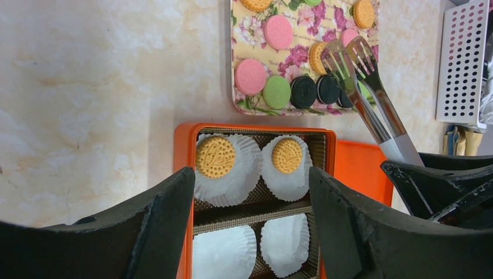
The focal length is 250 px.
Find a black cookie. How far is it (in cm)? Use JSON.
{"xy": [303, 86], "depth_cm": 35.5}
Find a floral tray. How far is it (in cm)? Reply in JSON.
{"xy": [319, 21], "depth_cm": 37.8}
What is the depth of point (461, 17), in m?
0.576
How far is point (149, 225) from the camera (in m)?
0.085
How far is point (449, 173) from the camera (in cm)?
24.2
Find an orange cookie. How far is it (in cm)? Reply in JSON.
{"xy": [360, 18], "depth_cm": 41.6}
